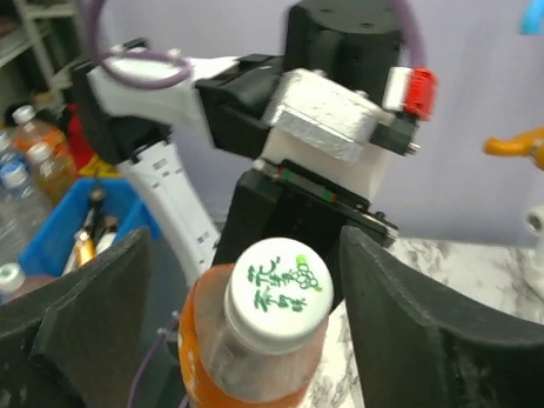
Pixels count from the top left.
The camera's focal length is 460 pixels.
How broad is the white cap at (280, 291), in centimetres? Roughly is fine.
3 centimetres
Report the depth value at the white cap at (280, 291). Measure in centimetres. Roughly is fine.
14 centimetres
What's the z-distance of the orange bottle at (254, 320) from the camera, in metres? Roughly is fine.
0.13 metres
